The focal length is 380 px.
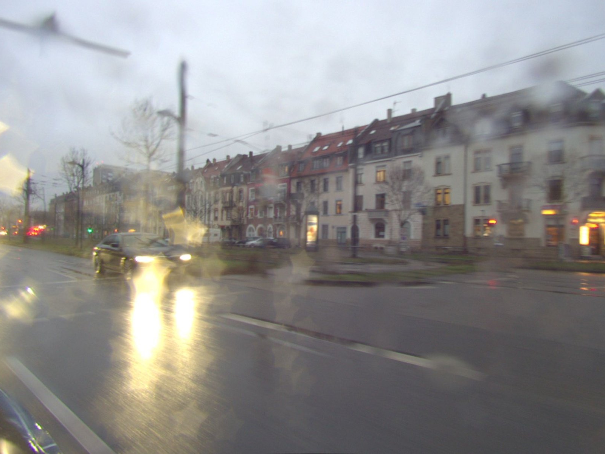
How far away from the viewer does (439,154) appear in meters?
41.5

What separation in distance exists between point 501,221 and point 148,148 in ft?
106

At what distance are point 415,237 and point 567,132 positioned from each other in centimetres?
1762

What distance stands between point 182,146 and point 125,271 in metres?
6.37

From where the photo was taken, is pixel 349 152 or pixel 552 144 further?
pixel 349 152

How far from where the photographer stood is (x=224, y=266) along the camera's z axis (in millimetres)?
14325

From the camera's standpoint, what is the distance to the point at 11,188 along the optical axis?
47845 millimetres

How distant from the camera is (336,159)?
53374 mm

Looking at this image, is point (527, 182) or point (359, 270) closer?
point (359, 270)

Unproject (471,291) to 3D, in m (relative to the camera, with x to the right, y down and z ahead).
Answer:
(4.04, 1.50, 8.87)

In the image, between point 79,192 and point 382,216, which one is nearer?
point 79,192

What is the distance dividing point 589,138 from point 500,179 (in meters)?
7.64

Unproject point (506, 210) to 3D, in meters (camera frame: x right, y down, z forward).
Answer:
(19.49, -1.53, 35.29)

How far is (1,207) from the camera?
2674 inches

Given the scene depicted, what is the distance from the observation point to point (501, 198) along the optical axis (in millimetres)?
36742

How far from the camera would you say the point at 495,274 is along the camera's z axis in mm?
13032

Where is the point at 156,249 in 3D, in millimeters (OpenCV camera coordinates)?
(-4422, 656, 11640)

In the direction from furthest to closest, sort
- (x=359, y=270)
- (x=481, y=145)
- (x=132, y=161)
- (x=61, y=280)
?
(x=481, y=145) > (x=132, y=161) > (x=359, y=270) > (x=61, y=280)

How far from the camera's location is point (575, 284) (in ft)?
33.0

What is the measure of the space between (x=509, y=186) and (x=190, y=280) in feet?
113

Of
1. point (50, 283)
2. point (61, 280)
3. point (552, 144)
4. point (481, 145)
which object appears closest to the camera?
point (50, 283)

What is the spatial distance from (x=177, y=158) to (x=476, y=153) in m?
33.1

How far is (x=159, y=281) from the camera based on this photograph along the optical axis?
11.6 meters
